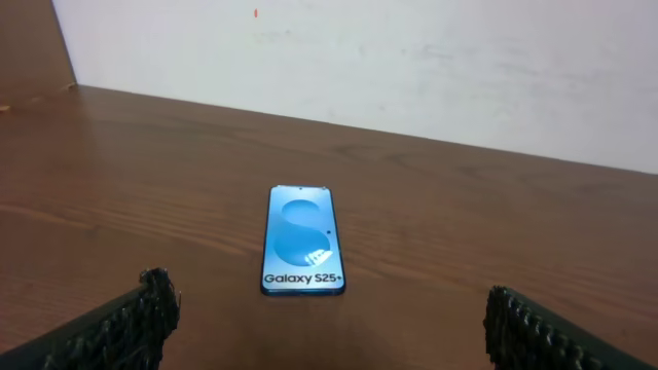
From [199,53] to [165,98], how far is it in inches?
4.49

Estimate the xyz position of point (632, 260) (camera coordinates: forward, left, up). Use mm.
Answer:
(383, -350, -87)

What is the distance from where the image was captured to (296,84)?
59.7 cm

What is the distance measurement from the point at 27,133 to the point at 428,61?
0.610 meters

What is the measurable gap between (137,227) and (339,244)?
206mm

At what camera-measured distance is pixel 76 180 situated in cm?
38.9

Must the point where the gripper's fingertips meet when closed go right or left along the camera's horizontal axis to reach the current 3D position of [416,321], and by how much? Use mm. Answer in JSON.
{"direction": "right", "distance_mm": 73}

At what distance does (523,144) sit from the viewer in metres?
0.607

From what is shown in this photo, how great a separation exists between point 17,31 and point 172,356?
60.8cm

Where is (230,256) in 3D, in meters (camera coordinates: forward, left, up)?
(0.318, 0.096, -0.068)

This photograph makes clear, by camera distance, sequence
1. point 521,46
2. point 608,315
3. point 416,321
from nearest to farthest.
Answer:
point 416,321 < point 608,315 < point 521,46

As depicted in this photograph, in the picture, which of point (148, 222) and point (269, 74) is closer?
point (148, 222)

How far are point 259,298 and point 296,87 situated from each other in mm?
416

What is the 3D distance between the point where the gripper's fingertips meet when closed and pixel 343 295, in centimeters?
21.1

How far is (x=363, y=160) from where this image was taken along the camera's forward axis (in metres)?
0.508

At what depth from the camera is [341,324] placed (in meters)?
0.272

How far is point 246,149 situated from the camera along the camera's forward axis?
498mm

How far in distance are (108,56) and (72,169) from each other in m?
0.312

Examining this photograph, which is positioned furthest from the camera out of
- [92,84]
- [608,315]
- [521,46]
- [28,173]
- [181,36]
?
[92,84]

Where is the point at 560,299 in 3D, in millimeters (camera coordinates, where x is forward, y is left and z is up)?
(320, -222, -110)

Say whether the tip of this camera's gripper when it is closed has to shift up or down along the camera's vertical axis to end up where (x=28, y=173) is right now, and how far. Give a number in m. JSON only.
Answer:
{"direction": "up", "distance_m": 0.049}

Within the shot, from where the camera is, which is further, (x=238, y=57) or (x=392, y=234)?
(x=238, y=57)

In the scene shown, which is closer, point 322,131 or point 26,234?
point 26,234

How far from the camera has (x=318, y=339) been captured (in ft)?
0.850

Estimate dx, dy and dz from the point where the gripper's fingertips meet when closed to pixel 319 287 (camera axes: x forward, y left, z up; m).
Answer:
(0.193, 0.010, -0.054)

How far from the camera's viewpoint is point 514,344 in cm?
8.5

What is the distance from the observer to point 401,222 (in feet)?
1.292
